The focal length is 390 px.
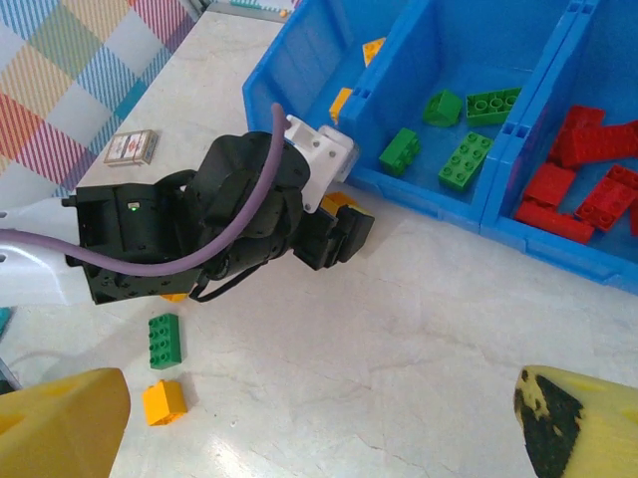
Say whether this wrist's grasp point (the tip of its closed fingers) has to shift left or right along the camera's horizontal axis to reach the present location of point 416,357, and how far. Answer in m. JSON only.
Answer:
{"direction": "right", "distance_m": 0.101}

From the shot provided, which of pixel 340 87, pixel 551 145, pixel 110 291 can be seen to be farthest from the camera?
pixel 340 87

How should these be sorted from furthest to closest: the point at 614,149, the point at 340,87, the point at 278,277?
the point at 340,87 → the point at 278,277 → the point at 614,149

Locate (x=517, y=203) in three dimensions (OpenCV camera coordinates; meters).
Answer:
(0.207, -0.038, 0.397)

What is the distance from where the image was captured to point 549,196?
1.222 ft

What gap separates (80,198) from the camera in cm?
25.7

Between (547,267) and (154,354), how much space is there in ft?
1.493

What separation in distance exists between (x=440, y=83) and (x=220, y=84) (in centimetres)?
36.5

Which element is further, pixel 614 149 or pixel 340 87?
pixel 340 87

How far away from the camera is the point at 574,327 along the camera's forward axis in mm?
355

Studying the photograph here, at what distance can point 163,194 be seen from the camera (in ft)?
0.933

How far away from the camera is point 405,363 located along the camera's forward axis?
0.396m

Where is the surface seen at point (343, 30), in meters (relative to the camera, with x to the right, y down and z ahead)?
(0.041, -0.297, 0.550)

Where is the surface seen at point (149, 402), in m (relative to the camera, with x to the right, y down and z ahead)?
(-0.190, 0.187, 0.448)

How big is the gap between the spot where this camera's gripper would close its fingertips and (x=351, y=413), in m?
0.337

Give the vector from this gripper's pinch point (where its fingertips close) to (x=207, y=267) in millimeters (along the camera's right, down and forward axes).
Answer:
(-81, -15, 199)

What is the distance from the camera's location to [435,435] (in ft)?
1.193

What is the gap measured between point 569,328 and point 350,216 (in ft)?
0.745

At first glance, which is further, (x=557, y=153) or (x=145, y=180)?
(x=145, y=180)

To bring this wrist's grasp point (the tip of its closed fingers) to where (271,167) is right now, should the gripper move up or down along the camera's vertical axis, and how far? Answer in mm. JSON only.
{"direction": "up", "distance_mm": 82}

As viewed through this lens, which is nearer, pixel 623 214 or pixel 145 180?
pixel 623 214

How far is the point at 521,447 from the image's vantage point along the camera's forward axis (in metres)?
0.341

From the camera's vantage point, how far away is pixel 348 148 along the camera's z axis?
13.84 inches

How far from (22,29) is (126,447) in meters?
0.640

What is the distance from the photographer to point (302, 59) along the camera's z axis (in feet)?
1.674

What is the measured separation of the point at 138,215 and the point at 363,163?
260mm

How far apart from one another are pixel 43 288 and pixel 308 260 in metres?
0.225
